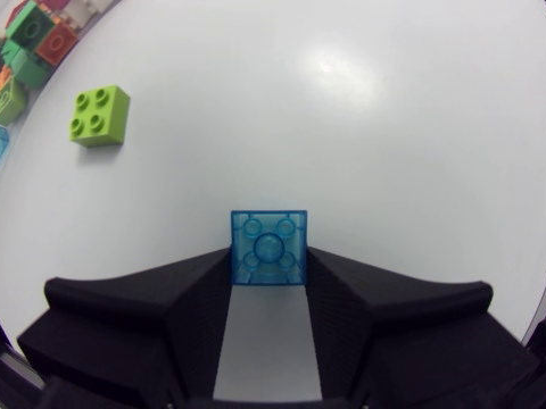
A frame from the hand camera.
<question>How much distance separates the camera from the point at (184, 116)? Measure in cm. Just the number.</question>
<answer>13.4</answer>
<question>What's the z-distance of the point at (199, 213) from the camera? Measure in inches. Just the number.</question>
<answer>5.2</answer>
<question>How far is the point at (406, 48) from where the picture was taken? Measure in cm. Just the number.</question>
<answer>13.8</answer>
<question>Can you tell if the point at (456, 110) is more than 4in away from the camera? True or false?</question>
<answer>True.</answer>
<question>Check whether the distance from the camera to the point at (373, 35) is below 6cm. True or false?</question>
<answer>False.</answer>
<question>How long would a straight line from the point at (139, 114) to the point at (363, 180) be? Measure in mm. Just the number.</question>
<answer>136</answer>
